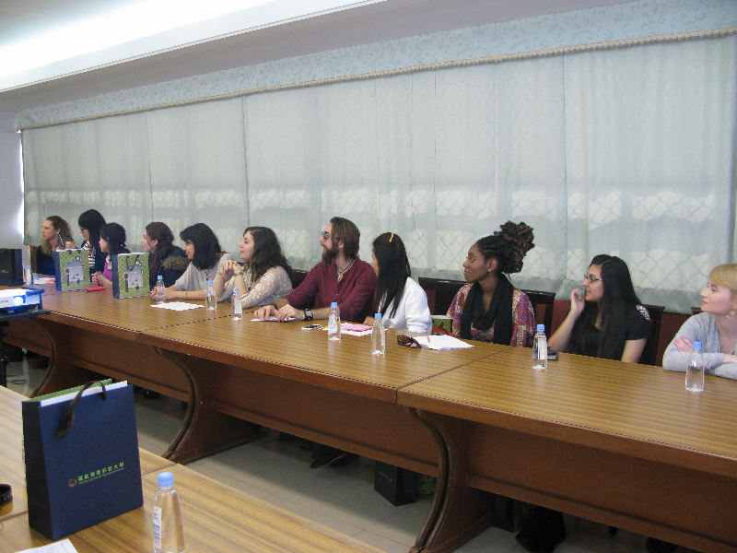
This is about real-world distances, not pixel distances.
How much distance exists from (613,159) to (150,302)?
2.97 metres

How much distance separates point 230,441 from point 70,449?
7.51ft

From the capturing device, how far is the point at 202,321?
343cm

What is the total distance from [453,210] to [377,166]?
729mm

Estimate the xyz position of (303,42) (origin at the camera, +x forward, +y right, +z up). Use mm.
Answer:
(4465, -467, 1679)

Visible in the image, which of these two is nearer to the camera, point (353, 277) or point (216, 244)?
point (353, 277)

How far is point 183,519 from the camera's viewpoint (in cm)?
131

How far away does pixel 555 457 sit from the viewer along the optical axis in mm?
2170

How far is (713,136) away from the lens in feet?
10.5

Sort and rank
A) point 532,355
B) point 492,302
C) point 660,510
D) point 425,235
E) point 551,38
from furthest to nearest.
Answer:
point 425,235 → point 551,38 → point 492,302 → point 532,355 → point 660,510

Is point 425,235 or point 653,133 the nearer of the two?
point 653,133

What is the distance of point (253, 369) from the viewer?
259 centimetres

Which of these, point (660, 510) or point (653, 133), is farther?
point (653, 133)

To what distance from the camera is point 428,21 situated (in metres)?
3.89

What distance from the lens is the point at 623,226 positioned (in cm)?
349

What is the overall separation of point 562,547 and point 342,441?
3.30 feet

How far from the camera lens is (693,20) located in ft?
10.5

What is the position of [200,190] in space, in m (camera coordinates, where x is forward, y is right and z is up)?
(5.84, -1.58, 0.81)

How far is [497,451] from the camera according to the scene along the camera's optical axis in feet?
7.56

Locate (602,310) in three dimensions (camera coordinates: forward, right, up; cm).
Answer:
(288, 108, -16)

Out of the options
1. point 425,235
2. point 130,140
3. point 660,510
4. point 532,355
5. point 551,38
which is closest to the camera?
point 660,510

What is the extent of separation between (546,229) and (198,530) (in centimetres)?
298

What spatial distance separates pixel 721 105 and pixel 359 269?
2.09 meters
